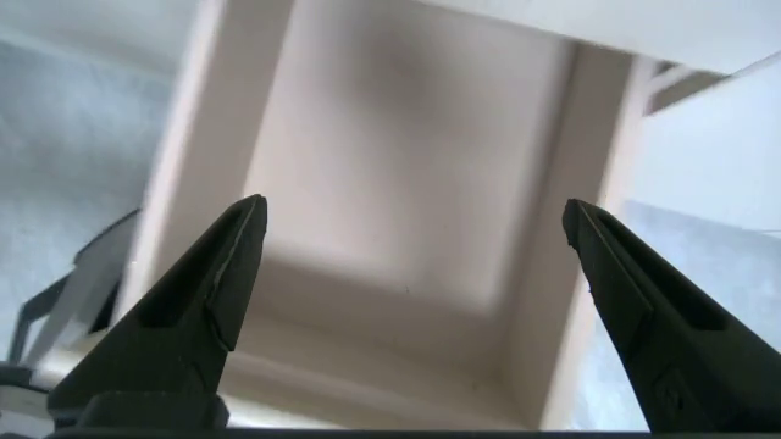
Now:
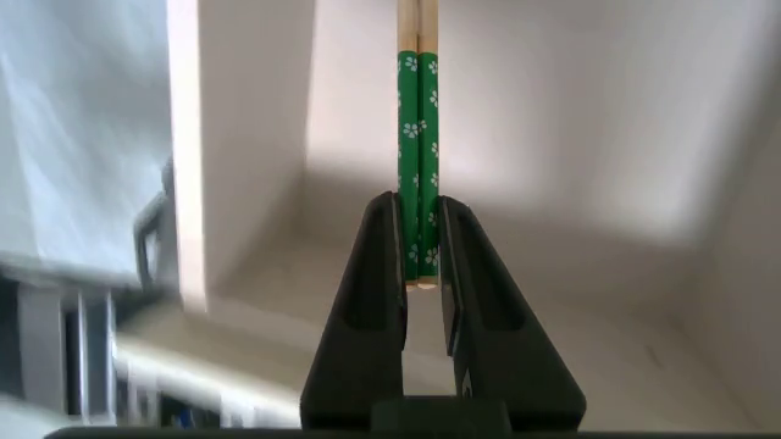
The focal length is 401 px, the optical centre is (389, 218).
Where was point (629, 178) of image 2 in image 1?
[460, 263]
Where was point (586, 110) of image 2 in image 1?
[431, 215]
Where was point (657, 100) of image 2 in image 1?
[474, 212]
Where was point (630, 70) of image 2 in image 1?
[457, 192]
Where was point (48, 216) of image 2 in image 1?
out of view
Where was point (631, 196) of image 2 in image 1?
[463, 276]
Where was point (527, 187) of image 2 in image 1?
[393, 266]
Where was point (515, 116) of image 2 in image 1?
[386, 215]
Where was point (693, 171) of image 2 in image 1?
[499, 259]
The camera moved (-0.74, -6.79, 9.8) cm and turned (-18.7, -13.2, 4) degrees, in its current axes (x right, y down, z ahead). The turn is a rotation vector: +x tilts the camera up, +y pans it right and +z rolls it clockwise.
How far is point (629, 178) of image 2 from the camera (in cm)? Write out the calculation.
Match in image 1: (460, 263)
Lens distortion: small
Without the rotation = (460, 263) rotated by (18.7, 13.2, -4) degrees = (563, 119)
Shift in x = 563 - 629 = -66 px
Pixels from centre = 563 - 389 = 174 px
Depth = (focal length · move right - pixels from centre · move ahead) / shift = (401 · (-0.74) - 174 · 9.8) / (-66) = (-296.74 - 1705.2) / (-66) = -2001.94 / (-66) = 30.3 cm
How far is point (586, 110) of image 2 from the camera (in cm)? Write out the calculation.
Match in image 1: (431, 215)
Lens distortion: small
Without the rotation = (431, 215) rotated by (18.7, 13.2, -4) degrees = (530, 67)
Shift in x = 530 - 586 = -56 px
Pixels from centre = 530 - 389 = 141 px
Depth = (focal length · move right - pixels from centre · move ahead) / shift = (401 · (-0.74) - 141 · 9.8) / (-56) = (-296.74 - 1381.8) / (-56) = -1678.54 / (-56) = 30.0 cm
